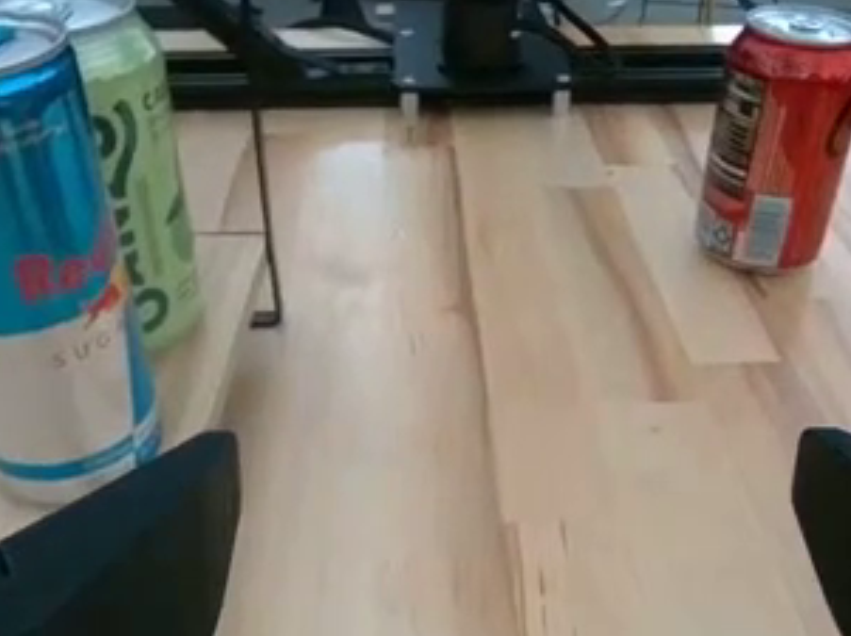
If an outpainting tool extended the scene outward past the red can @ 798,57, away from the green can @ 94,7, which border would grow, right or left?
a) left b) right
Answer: b
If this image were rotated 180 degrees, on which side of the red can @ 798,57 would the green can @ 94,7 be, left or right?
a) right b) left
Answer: a
